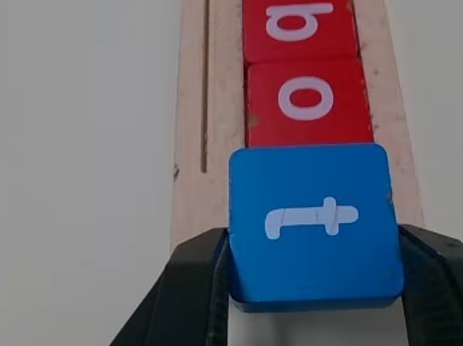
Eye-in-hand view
Prompt: The red block at x=308, y=102 or the small blue tile at x=313, y=231, which one's closer?
Response: The small blue tile.

Prompt: Can I get the width of the small blue tile at x=313, y=231, in inches?
Response: 1.2in.

Prompt: How far is the red block at x=308, y=102 to the small blue tile at x=313, y=231, in inches?
Response: 1.7in.

